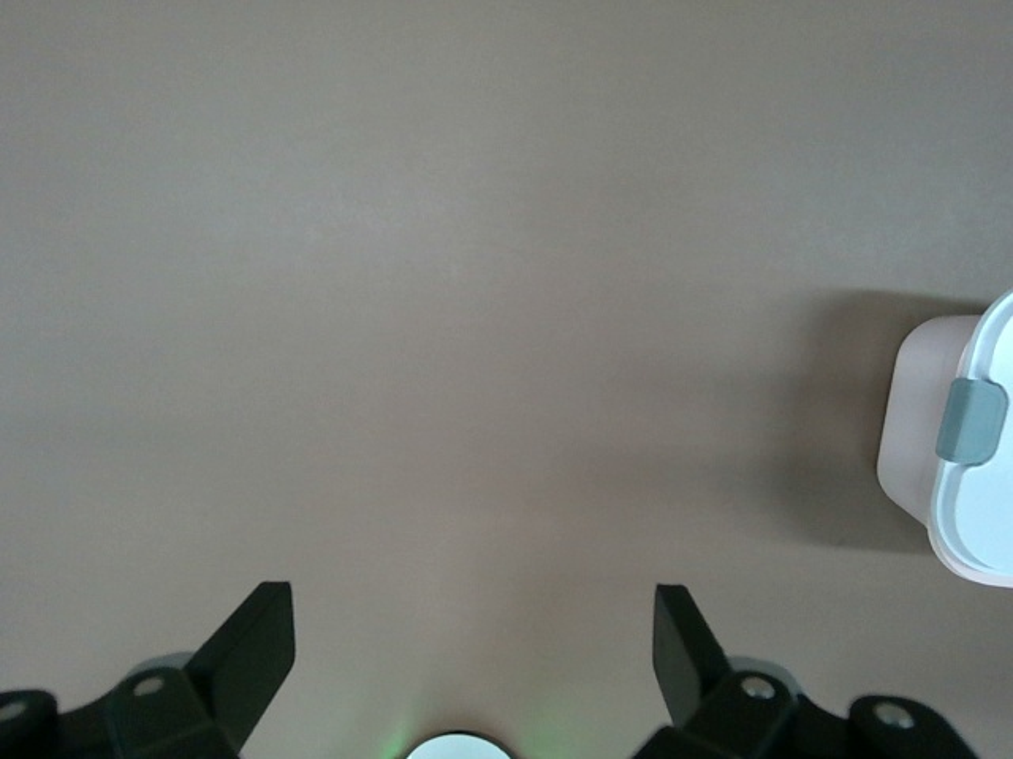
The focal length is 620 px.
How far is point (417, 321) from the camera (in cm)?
61.7
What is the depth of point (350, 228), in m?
0.604
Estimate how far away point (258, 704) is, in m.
0.132
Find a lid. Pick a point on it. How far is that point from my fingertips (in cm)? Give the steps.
Where the fingertips would meet: at (472, 618), depth: about 16.4 cm
Lid: at (972, 498), depth: about 47.1 cm
Forward = object depth - fingertip depth = 47.1 - 16.4 = 30.7 cm
Right of the fingertips: about 36.7 cm
Down from the fingertips: about 2.5 cm
Distance = sqrt(forward^2 + right^2 + down^2) = sqrt(30.7^2 + 36.7^2 + 2.5^2) = 47.9 cm
